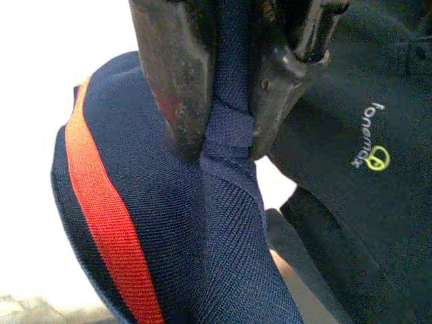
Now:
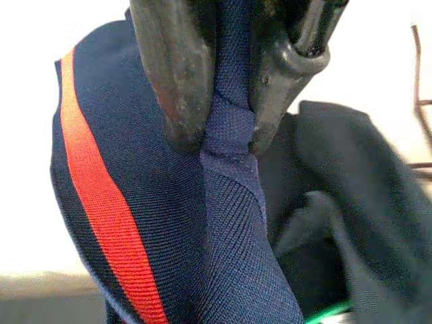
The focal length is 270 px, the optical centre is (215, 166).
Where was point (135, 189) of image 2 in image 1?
moved
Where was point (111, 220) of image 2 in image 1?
moved
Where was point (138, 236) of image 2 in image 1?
moved
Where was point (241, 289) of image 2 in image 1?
moved
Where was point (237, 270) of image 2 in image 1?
moved
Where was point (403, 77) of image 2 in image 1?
out of view
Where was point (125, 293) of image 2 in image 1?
on the gripper
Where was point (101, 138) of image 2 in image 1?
moved
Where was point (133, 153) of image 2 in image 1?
moved
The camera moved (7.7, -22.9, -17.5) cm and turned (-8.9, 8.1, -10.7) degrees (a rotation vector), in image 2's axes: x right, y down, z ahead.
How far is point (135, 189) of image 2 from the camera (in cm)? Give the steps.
In image 1: it moved, so can't triangulate
Estimated depth ≈ 9.6 cm
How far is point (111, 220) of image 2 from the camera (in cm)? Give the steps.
In image 1: it moved, so can't triangulate
Estimated depth ≈ 9.1 cm
